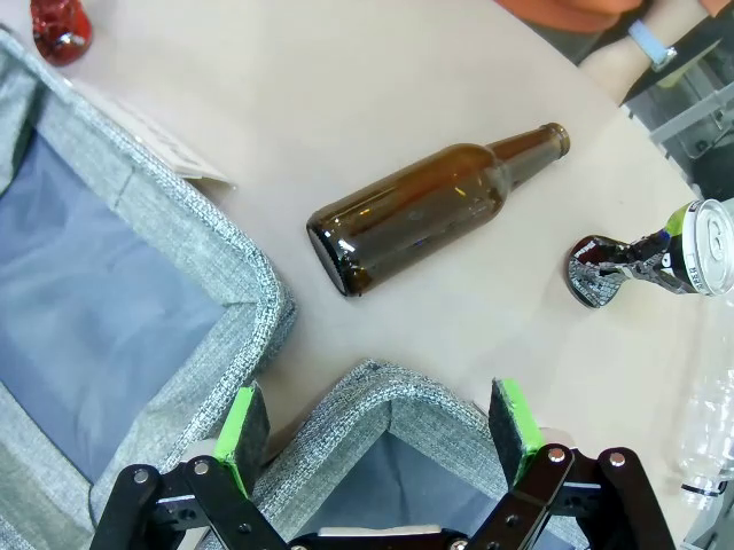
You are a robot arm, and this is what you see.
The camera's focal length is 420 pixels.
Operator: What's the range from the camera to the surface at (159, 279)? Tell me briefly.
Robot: The depth is 238 mm.
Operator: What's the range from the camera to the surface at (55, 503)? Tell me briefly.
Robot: The depth is 188 mm.
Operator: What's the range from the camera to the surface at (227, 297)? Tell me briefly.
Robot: The depth is 229 mm.
